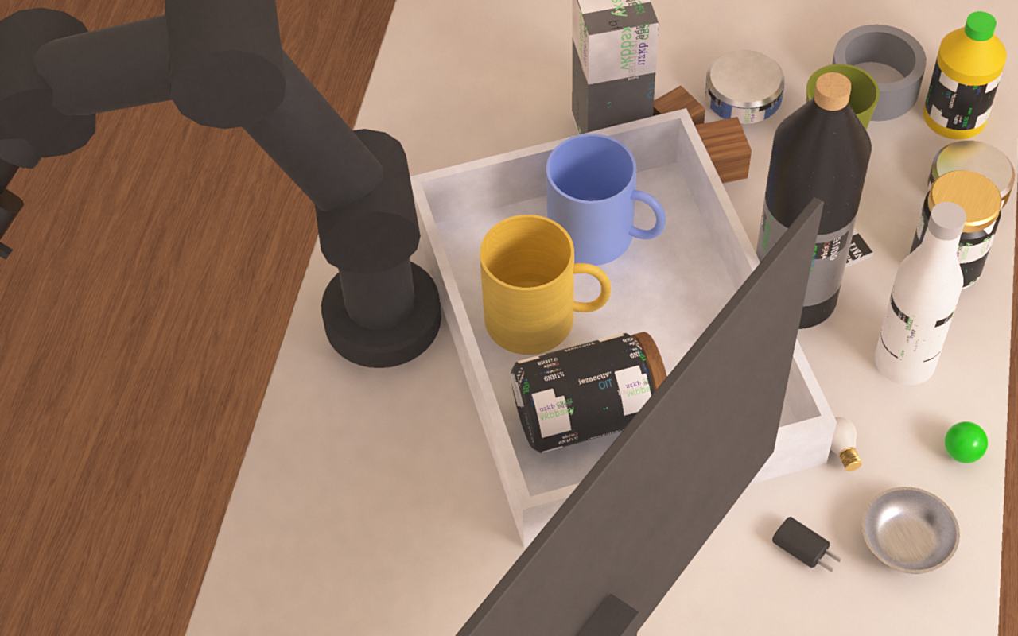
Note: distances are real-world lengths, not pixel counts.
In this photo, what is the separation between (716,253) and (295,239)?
4.262 feet

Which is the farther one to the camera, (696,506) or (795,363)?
(795,363)

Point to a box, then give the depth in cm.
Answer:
(612, 62), 171.0 cm

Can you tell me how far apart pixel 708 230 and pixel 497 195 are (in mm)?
223

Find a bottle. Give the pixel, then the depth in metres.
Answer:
(922, 301), 1.545 metres

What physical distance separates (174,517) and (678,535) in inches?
56.81

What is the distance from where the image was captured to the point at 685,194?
1796 millimetres

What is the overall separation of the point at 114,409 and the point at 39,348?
186 mm

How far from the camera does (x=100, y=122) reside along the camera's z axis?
10.092 ft

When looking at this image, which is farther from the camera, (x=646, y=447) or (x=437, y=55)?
(x=437, y=55)

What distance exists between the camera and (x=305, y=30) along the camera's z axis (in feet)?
10.471

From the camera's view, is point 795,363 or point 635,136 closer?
point 795,363

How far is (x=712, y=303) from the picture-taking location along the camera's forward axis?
1716 millimetres

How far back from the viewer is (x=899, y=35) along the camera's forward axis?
1.856 m

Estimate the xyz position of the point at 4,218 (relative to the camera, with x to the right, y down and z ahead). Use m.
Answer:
(-0.456, -0.090, 1.533)

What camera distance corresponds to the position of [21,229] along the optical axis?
294.1 cm

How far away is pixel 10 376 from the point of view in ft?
9.082

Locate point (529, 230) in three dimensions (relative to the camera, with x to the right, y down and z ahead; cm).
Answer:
(2.0, -8.6, 166.2)

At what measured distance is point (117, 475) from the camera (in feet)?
8.717
